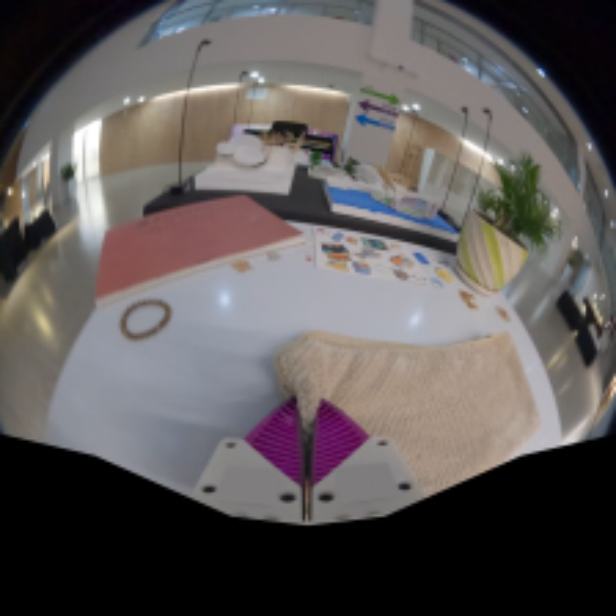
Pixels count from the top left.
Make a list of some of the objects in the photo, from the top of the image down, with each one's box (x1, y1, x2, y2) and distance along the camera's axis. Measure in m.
1. blue book: [324, 182, 459, 239], 0.672 m
2. pink book: [96, 195, 305, 305], 0.324 m
3. striped plant pot: [456, 212, 528, 294], 0.374 m
4. sticker sheet: [314, 228, 456, 289], 0.434 m

